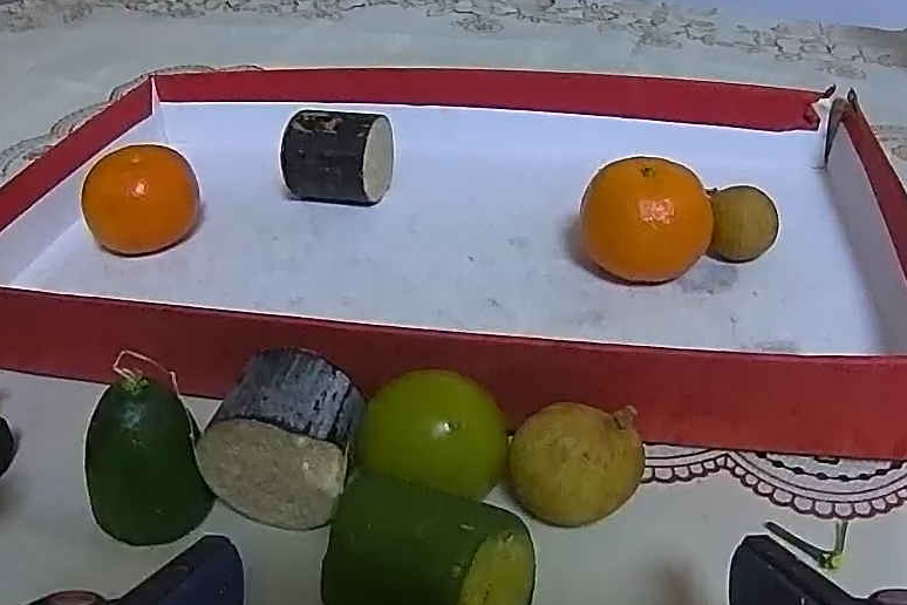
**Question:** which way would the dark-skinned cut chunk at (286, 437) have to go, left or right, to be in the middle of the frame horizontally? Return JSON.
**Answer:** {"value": "right"}

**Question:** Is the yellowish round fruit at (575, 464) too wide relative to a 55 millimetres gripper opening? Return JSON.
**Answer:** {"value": false}

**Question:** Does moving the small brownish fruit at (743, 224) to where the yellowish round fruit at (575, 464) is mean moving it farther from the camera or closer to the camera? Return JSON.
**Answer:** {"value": "closer"}

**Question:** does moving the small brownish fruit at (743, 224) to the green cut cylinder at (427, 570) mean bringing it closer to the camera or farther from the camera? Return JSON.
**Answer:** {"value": "closer"}

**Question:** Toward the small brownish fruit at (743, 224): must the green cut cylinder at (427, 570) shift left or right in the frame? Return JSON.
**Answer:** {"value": "right"}

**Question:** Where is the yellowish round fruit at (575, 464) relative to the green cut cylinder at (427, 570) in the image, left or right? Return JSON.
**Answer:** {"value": "right"}

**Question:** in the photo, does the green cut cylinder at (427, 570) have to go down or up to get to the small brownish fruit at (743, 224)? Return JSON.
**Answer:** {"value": "up"}

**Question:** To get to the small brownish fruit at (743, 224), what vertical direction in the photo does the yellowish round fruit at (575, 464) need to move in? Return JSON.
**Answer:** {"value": "up"}

